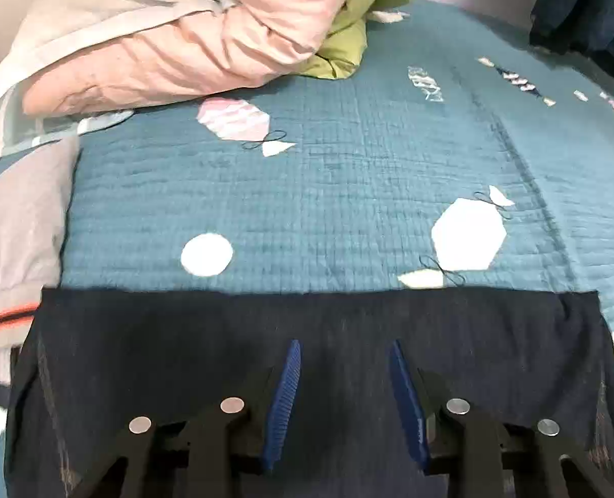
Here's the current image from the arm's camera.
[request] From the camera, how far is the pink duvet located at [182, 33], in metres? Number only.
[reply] 0.255
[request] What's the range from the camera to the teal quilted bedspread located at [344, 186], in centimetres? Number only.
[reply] 27.2
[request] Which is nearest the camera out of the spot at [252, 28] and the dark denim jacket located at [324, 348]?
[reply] dark denim jacket located at [324, 348]
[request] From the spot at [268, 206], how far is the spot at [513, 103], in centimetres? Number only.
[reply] 41.6
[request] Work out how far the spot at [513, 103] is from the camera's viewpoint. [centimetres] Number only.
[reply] 37.5
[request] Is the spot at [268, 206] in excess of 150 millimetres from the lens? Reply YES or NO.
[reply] YES
